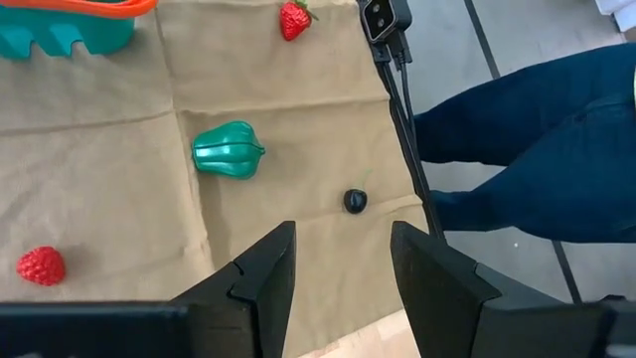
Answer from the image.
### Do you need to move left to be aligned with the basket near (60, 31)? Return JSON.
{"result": true}

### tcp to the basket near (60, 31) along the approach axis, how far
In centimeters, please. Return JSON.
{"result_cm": 14.7}

